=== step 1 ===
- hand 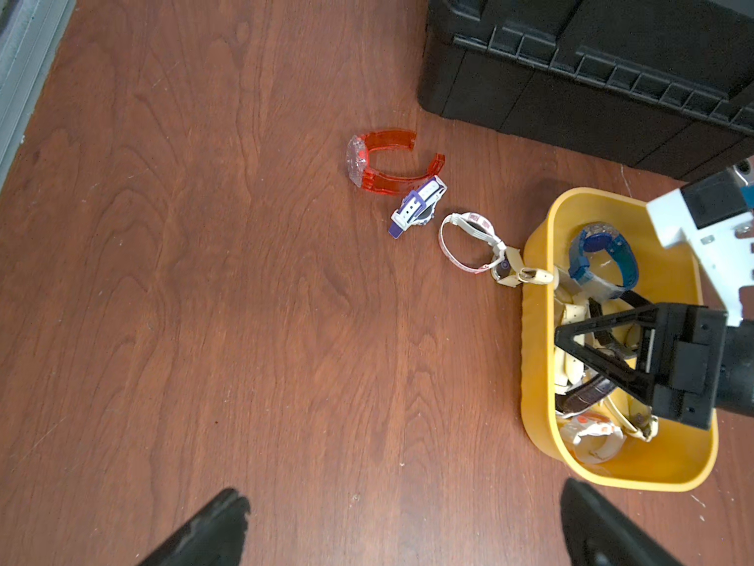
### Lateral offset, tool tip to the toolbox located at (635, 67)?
20.4 centimetres right

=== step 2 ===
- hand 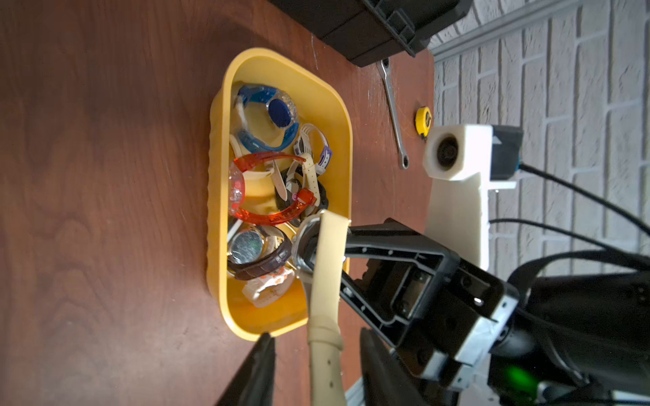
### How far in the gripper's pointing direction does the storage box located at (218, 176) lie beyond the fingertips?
12.2 centimetres

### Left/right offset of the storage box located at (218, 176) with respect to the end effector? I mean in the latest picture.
8.8 centimetres left

